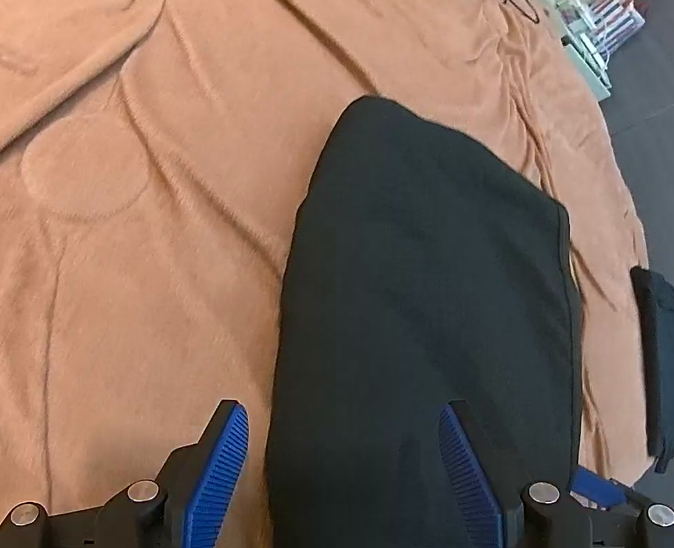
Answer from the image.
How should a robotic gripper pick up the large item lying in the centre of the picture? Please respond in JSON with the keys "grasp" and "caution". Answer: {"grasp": "Pinch a free edge or corner of the fabric between the fingers and lift slowly.", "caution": "Avoid also gripping the covering underneath, and expect the fabric to sag as it rises."}
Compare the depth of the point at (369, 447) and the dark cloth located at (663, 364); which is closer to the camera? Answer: The point at (369, 447)
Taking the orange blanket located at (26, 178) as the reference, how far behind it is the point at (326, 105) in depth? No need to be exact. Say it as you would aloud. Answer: One hundred six millimetres
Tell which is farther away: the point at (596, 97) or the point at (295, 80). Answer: The point at (596, 97)
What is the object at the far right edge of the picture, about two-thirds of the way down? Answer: A dark, folded-looking piece of fabric
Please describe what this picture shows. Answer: A gripper with blue ridged finger pads is positioned over a black piece of fabric lying on a soft, wrinkled orange covering, with another dark item at the right edge and some partly visible objects in the upper right corner.
